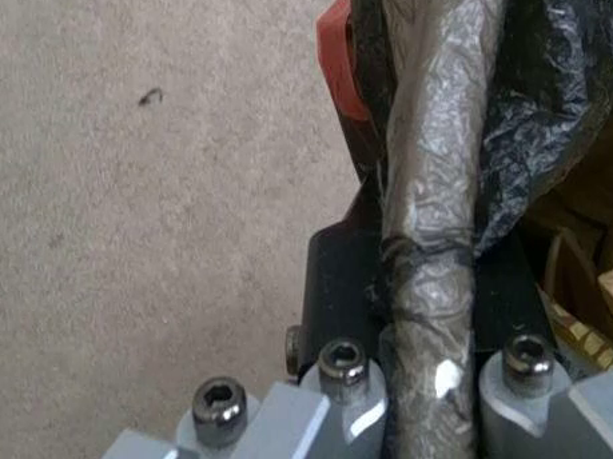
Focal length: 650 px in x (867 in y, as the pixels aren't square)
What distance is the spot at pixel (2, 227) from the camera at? 0.469 m
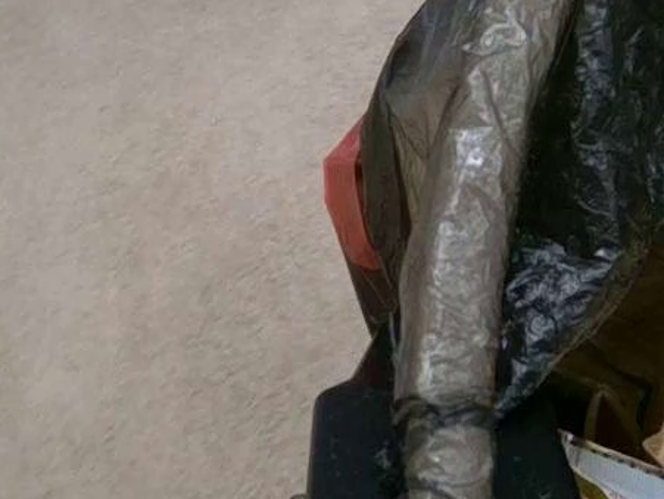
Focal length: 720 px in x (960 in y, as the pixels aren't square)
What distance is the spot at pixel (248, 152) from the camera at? 0.882 m
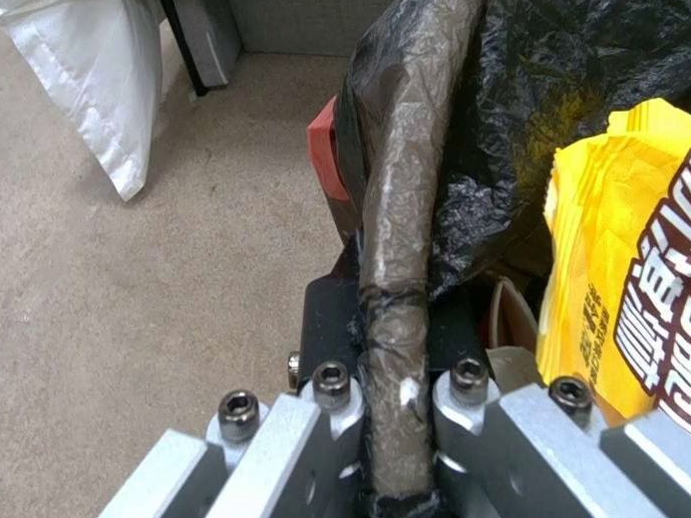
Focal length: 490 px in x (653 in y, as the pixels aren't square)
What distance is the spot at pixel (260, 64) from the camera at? 0.910 m
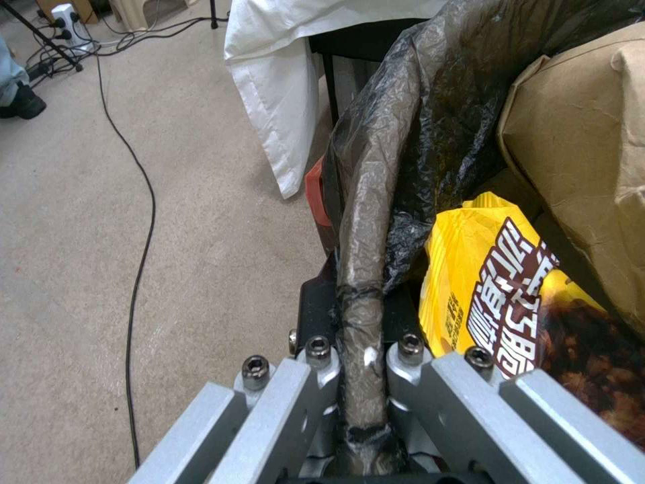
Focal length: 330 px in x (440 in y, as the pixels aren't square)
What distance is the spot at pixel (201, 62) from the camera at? 1.279 m
